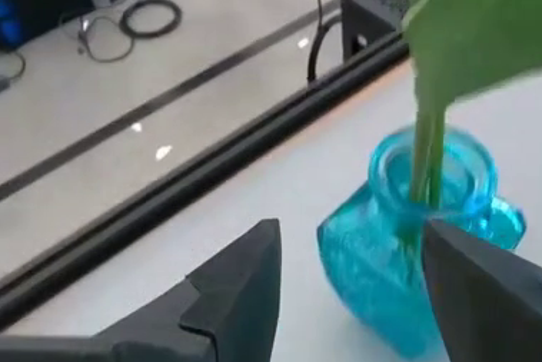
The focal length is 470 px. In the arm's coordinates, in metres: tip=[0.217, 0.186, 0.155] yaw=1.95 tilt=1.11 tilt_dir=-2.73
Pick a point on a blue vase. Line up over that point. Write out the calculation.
Blue vase: at (371, 229)
Where the gripper would land: below the image
Gap right in the image ≈ 0.012 m
Gap up in the image ≈ 0.053 m
Image right, in the arm's axes = (cos(yaw), sin(yaw)) = (cos(1.95), sin(1.95)) = (-0.370, 0.929)
Image up, in the arm's axes = (-sin(yaw), cos(yaw)) = (-0.929, -0.370)
Move = gap right × image right + gap up × image up = 0.012 × (-0.370, 0.929) + 0.053 × (-0.929, -0.370) = (-0.054, -0.008) m
New position = tip + move = (0.217, 0.186) + (-0.054, -0.008) = (0.163, 0.178) m
Distance to move = √((-0.054)² + (-0.008)²) = 0.055 m
Already lined up (within 0.02 m)? 0.055 ≥ 0.02, so no
